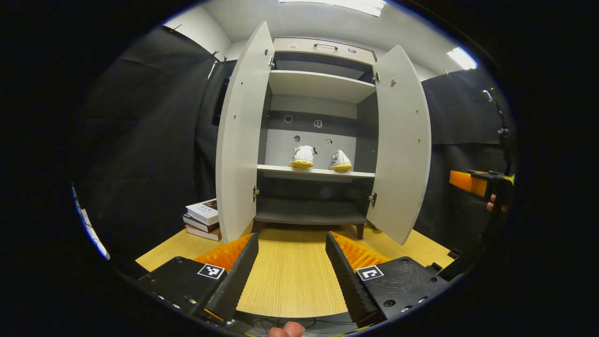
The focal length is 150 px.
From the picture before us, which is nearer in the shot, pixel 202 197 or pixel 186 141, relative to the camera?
pixel 186 141

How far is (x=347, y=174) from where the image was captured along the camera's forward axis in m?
0.494

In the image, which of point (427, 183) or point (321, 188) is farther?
point (321, 188)

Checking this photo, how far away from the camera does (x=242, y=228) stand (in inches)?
14.67

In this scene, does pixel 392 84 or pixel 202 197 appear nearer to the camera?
pixel 392 84

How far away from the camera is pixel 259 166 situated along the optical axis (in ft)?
1.601

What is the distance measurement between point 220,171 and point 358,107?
0.728 m

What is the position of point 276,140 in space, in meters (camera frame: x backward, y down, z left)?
(-0.720, -0.172, 0.110)

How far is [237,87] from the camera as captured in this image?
247mm

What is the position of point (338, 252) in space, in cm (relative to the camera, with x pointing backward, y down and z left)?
(-10.5, 7.7, -3.3)

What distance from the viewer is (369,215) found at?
50.2 centimetres

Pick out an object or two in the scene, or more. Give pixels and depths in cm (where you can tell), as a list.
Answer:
- shoe cabinet (318, 47)
- wooden tabletop (289, 280): 31.1 cm

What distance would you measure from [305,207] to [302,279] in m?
0.358

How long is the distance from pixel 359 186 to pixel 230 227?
56.1cm

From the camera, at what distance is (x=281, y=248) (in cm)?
47.6

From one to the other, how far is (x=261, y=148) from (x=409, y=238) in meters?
0.837

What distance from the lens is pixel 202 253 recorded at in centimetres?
36.0

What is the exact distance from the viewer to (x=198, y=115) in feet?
2.452
